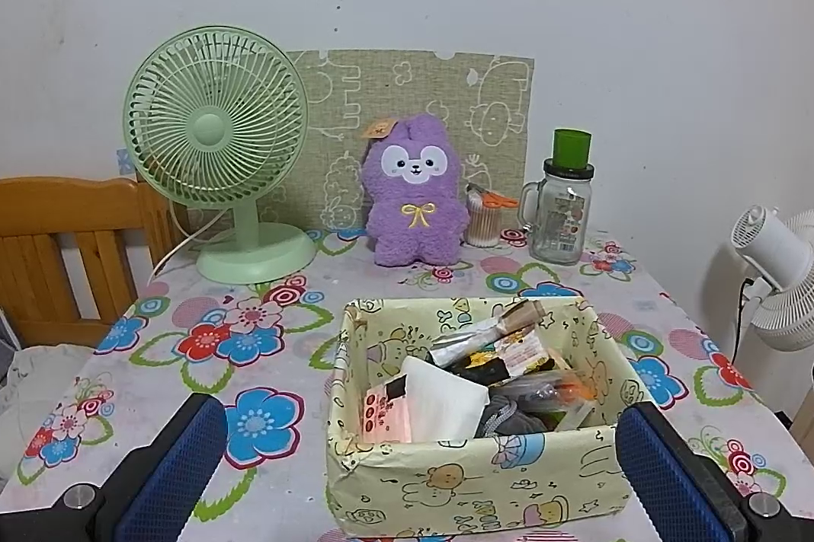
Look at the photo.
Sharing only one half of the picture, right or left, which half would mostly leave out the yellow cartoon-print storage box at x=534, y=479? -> left
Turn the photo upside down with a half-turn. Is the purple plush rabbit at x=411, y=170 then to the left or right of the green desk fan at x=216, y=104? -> left
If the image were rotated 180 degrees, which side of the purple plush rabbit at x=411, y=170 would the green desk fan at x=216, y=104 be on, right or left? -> right
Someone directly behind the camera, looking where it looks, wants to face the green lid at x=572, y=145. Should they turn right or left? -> right
